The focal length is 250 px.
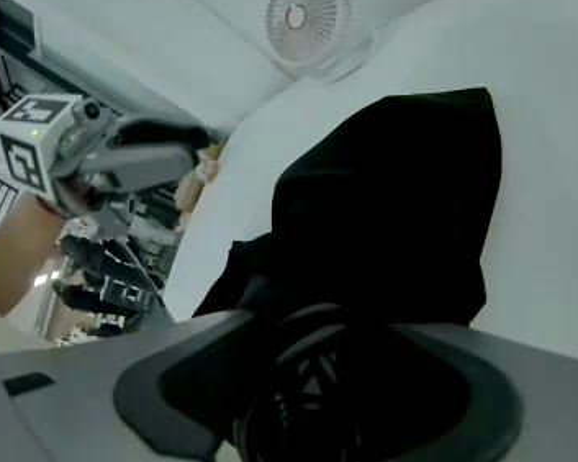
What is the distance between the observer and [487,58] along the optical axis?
0.527 feet

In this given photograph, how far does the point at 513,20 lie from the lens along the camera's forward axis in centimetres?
13.9

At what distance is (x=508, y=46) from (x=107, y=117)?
0.405m

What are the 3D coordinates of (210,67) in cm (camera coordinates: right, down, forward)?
(-23.9, -45.9, 61.2)

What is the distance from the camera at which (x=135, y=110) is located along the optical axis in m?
1.439

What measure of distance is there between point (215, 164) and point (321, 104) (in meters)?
0.434

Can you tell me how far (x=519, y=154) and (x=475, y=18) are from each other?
21.4cm

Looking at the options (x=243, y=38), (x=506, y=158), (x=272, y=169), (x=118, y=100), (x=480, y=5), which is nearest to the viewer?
(x=506, y=158)

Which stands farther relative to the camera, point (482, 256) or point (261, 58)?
point (261, 58)

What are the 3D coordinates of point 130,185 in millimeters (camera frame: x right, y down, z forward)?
(-139, -35, 197)

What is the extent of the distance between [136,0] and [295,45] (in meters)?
0.513

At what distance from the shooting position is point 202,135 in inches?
8.54

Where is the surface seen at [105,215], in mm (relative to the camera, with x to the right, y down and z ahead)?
(-190, -11, 231)

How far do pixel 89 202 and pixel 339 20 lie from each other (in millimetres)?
369

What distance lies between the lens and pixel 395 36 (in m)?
0.292

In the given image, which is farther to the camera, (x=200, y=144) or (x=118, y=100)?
(x=118, y=100)

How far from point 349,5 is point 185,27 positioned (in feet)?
1.579

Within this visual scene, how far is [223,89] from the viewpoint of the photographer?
0.679 metres

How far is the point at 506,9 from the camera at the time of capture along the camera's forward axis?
145 mm

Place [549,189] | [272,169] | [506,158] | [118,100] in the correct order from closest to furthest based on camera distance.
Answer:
[549,189]
[506,158]
[272,169]
[118,100]

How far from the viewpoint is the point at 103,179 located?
0.190 meters

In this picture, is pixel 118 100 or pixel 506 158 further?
pixel 118 100

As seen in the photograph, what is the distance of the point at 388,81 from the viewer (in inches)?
10.49
